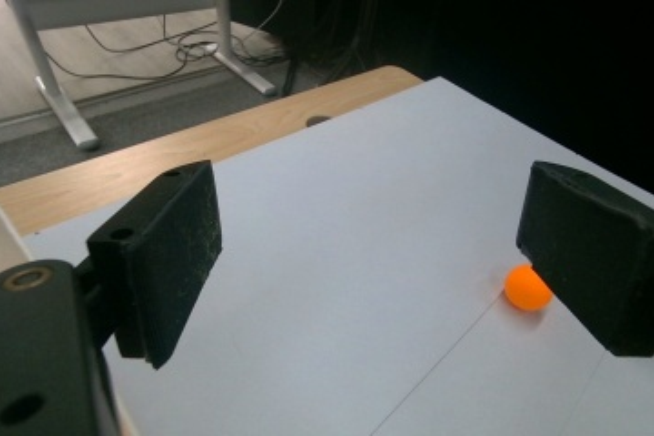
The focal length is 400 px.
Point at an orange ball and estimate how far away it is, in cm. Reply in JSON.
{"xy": [527, 293], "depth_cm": 33.2}
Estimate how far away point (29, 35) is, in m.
1.39
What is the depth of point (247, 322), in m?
0.30
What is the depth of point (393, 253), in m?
0.38
